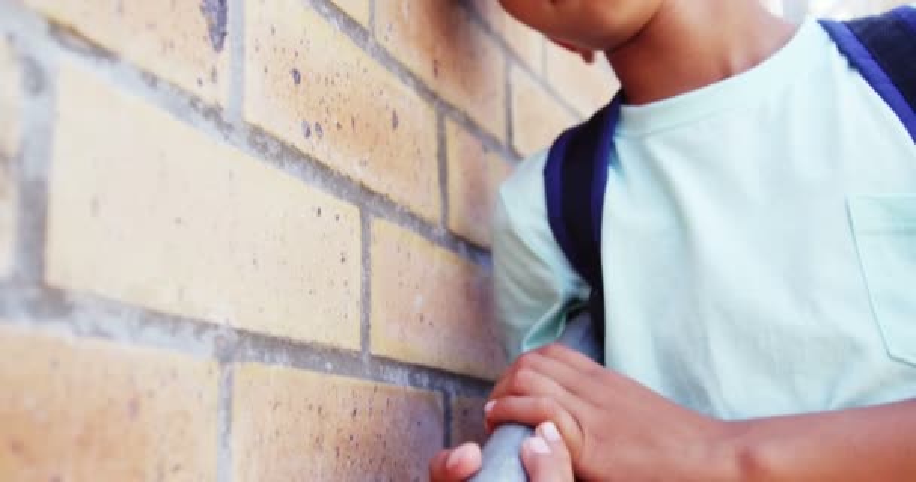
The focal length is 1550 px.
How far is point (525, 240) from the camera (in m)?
1.130
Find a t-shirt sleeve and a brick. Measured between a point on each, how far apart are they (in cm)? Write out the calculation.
T-shirt sleeve: pixel (529, 265), depth ~ 113.3 cm
Brick: pixel (195, 225), depth ~ 82.8 cm
Difference across the image ~ 19.4 cm
Depth difference = 113.3 - 82.8 = 30.5 cm
Total distance = sqrt(difference across the image**2 + depth difference**2) = sqrt(19.4**2 + 30.5**2) = 36.1 cm
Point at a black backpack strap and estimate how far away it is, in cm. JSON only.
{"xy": [580, 196], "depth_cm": 112.1}
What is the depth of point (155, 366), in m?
0.796
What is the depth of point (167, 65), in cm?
82.4
